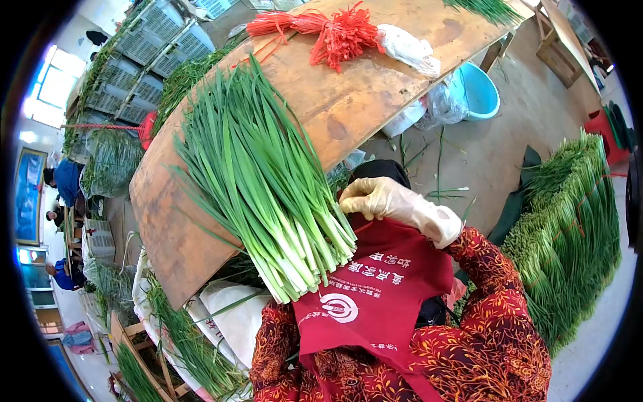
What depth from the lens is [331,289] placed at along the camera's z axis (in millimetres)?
321

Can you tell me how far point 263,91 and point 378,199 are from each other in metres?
0.290

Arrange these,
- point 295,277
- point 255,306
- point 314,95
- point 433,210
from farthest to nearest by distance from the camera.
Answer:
point 255,306 > point 314,95 > point 433,210 > point 295,277

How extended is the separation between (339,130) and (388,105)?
9.6 cm

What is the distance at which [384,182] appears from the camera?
0.278 m

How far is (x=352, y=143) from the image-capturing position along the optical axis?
1.040ft

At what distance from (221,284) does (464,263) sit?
53.1 centimetres

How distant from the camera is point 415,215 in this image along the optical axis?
0.828ft

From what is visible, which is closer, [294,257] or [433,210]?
[294,257]

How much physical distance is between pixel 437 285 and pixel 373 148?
1.965 ft

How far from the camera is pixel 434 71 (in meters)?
0.289

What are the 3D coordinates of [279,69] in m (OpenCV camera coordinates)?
(-0.104, -0.275, 0.362)

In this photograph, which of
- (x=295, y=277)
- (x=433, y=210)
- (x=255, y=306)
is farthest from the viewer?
(x=255, y=306)

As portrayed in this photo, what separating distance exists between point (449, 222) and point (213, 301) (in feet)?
1.714

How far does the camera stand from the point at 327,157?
1.057ft

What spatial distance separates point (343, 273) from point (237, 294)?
271mm

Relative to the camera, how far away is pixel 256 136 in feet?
0.932

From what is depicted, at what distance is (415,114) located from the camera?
682mm

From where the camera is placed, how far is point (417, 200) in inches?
10.22

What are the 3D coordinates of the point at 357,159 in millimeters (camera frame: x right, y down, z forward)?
(104, -147, 729)

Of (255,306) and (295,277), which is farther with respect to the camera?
(255,306)

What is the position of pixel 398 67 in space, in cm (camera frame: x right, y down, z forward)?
(13.2, -25.0, 31.4)

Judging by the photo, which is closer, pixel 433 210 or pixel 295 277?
pixel 295 277
